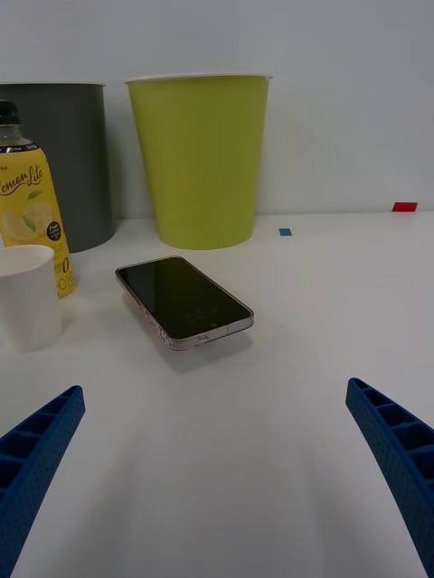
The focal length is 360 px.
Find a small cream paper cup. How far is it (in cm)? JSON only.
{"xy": [27, 295], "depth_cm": 29.8}
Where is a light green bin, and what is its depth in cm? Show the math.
Pixel: (200, 158)
Edges: (197, 76), (202, 249)
Size in pixels = sqrt((202 - 197)**2 + (249 - 76)**2) = 173 px
True size ~ 22.7 cm
Distance from the camera = focal length * true size / size in pixels = 360 * 22.7 / 173 = 47.2 cm
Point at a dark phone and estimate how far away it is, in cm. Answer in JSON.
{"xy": [183, 300], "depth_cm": 32.5}
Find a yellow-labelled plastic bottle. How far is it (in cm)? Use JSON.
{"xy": [30, 218], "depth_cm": 36.2}
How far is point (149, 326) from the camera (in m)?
0.358
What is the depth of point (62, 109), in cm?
45.0
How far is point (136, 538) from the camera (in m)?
0.184
